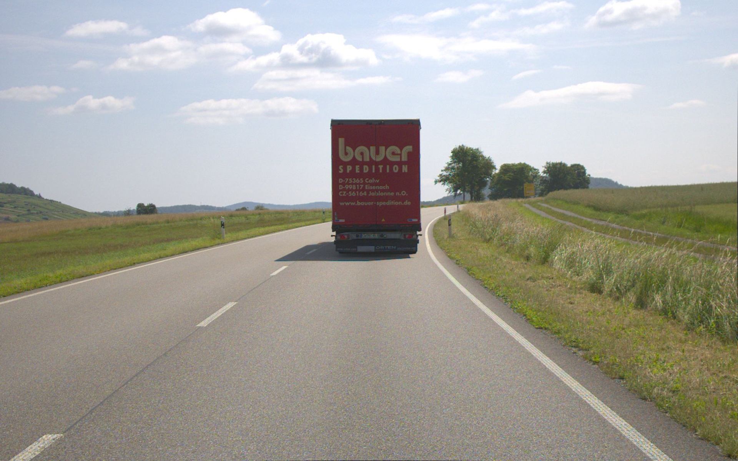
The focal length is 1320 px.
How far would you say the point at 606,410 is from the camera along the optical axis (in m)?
9.93

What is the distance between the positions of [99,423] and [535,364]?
5083 mm

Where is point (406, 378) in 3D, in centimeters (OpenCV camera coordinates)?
(35, 134, 1158)

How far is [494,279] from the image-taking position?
26878 millimetres

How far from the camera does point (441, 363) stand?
41.5ft

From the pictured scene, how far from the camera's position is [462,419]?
9.40m

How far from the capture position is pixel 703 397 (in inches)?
404

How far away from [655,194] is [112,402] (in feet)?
219

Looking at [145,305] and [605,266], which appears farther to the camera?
[605,266]

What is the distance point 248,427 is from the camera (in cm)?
906

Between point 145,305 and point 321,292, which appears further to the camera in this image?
point 321,292

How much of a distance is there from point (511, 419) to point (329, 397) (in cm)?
173

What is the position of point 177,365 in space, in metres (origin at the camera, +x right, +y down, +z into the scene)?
(-1.78, 1.31, 12.37)

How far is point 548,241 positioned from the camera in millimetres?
36986

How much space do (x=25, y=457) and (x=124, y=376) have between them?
3.67 meters

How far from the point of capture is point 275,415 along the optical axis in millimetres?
9514

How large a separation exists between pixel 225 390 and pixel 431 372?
220 centimetres

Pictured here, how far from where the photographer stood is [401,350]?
45.5 ft

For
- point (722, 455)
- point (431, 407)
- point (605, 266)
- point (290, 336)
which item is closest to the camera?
point (722, 455)

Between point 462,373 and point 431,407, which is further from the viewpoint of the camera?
point 462,373

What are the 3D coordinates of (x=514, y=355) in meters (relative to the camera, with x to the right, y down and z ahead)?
(1.52, 1.32, 13.52)

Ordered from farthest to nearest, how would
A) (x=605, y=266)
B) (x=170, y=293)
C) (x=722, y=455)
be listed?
(x=605, y=266) → (x=170, y=293) → (x=722, y=455)

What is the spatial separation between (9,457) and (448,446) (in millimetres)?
2695
